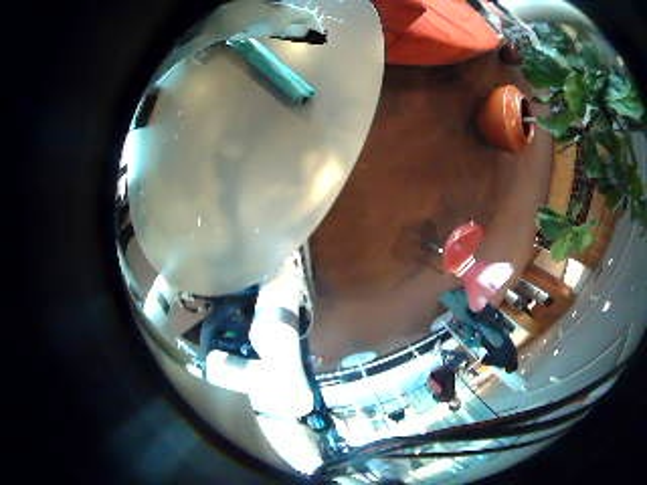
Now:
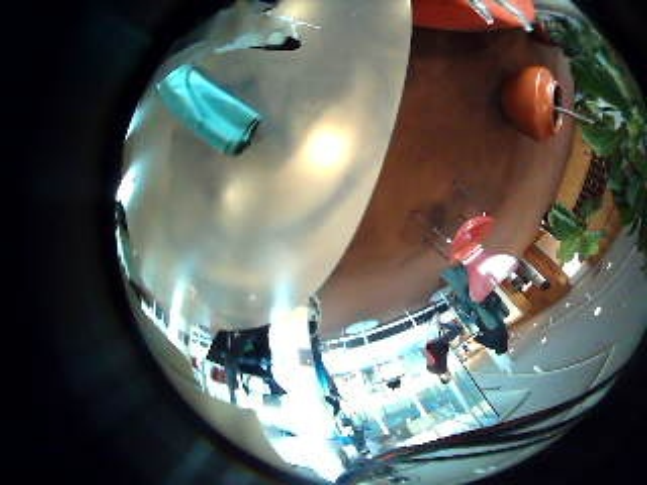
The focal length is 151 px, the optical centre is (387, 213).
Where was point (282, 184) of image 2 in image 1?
[314, 131]
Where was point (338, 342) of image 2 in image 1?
[334, 376]
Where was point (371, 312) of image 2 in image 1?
[368, 342]
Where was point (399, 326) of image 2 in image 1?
[399, 358]
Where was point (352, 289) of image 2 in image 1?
[347, 314]
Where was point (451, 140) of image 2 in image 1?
[434, 161]
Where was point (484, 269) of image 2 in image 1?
[481, 279]
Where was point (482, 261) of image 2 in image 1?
[478, 272]
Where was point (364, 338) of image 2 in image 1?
[362, 371]
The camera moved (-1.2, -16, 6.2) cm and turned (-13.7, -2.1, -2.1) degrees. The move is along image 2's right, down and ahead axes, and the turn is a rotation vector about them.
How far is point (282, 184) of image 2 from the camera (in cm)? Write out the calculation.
Match in image 1: (314, 131)
Lens distortion: too large to triangulate
Estimated depth ≈ 11.7 cm
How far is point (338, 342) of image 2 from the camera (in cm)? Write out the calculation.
Match in image 1: (334, 376)
Lens distortion: too large to triangulate
Estimated depth ≈ 228.3 cm
